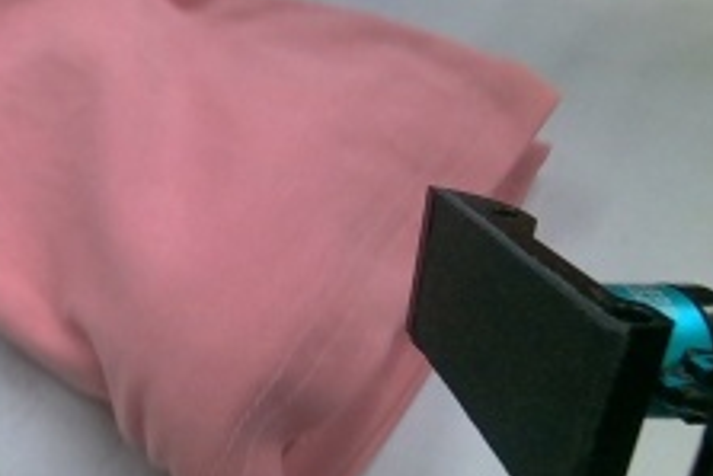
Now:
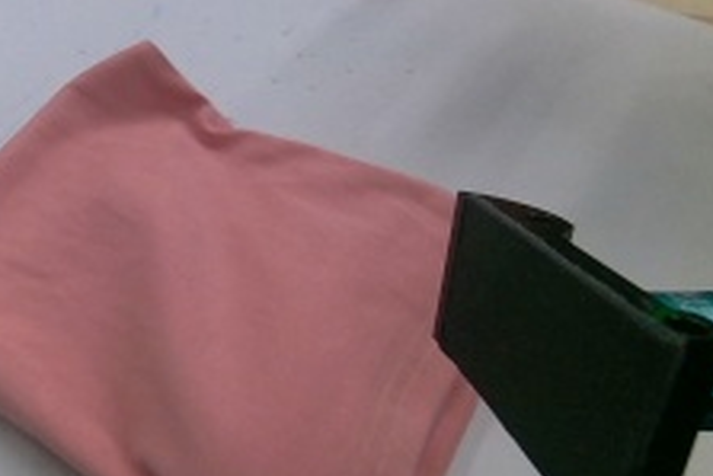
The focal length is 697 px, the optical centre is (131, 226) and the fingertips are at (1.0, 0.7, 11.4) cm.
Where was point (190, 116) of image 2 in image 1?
out of view
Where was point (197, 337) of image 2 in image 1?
[144, 186]
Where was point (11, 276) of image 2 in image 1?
out of view
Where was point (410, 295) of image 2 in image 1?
[403, 146]
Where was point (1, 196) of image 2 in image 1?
out of view
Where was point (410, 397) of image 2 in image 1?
[396, 252]
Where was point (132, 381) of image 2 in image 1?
[70, 239]
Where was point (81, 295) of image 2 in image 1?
[21, 152]
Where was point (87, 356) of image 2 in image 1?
[25, 216]
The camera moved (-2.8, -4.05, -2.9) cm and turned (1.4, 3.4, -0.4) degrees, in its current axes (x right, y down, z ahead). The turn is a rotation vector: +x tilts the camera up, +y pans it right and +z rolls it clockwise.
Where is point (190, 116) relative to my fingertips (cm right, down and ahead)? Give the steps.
Same point in image 1: out of view, so can't triangulate
Depth by eye ≈ 29.1 cm
Right of the camera = (x - centre x) · depth / focal length = (190 - 131) · 29.1 / 697 = 2.5 cm
Down from the camera = (y - centre y) · depth / focal length = (116 - 226) · 29.1 / 697 = -4.6 cm
From the fingertips = (right, down, depth) - fingertips = (2.5, -4.6, 29.1) - (1.0, 0.7, 11.4) = (1.5, -5.3, 17.7) cm
Is that point where the fingertips would close? no
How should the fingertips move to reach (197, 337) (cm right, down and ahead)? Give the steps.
Same point in image 1: (144, 186)
Lens distortion: small
Corrected for the turn = (144, 186) rotated by (-1.4, -3.4, 0.4) degrees = (103, 203)
Disparity in y = 203 - 337 = -134 px
Pixels from centre = 203 - 226 = -23 px
Depth = (focal length · move down - pixels from centre · move ahead) / disparity = (697 · (-4.05) - (-23) · (-2.9)) / (-134) = (-2822.85 - 66.7) / (-134) = -2889.55 / (-134) = 21.6 cm
Right of the camera = (x - centre x) · depth / focal length = (197 - 131) · 21.6 / 697 = 2.0 cm
Down from the camera = (y - centre y) · depth / focal length = (337 - 226) · 21.6 / 697 = 3.4 cm
From the fingertips = (right, down, depth) - fingertips = (2.0, 3.4, 21.6) - (1.0, 0.7, 11.4) = (1.0, 2.7, 10.2) cm
Is that point where the fingertips would close? no
